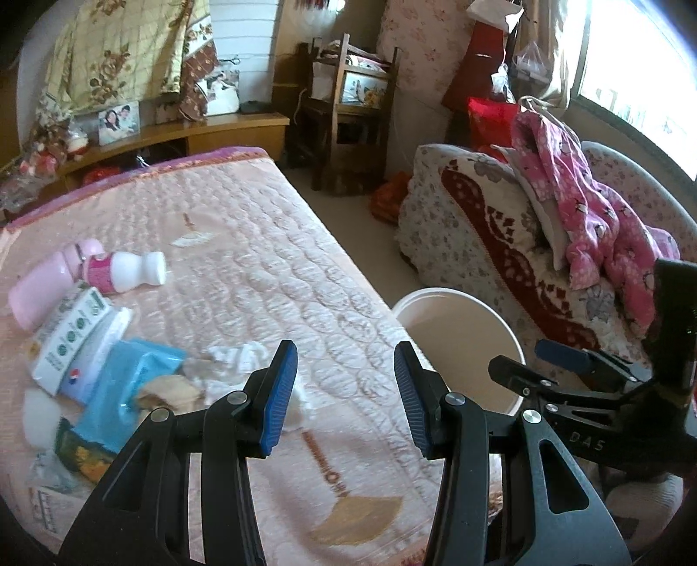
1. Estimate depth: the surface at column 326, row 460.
It's about 17.8 cm away.
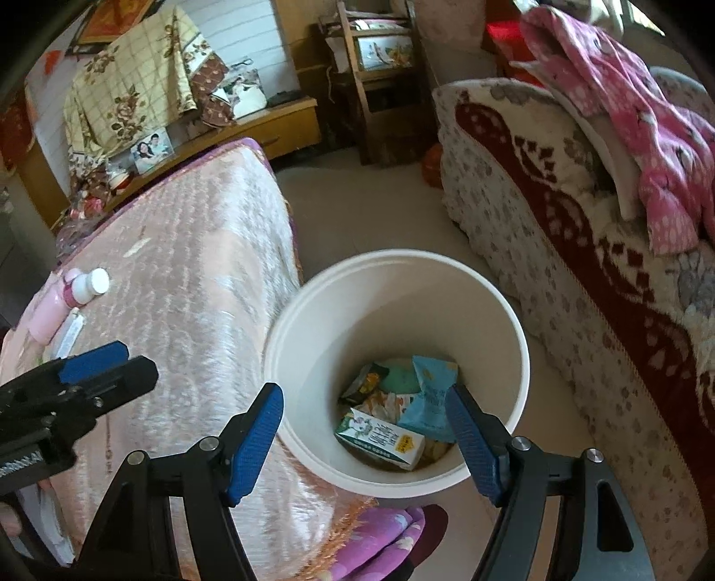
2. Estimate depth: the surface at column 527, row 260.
It's about 50.0 cm away.
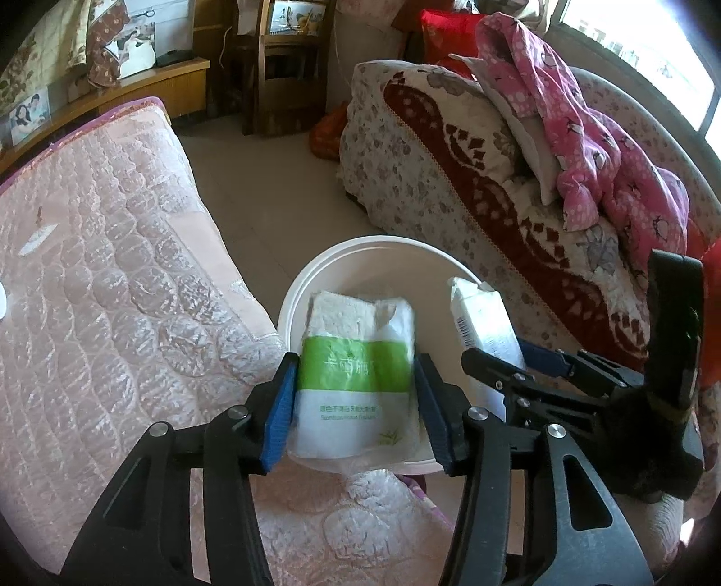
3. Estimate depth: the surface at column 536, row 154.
It's about 41.0 cm away.
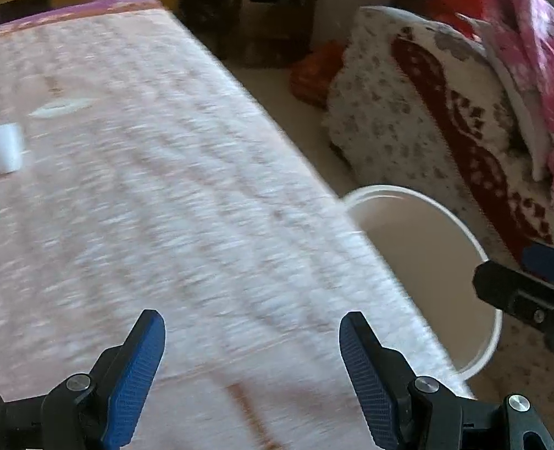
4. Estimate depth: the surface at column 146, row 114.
It's about 29.3 cm away.
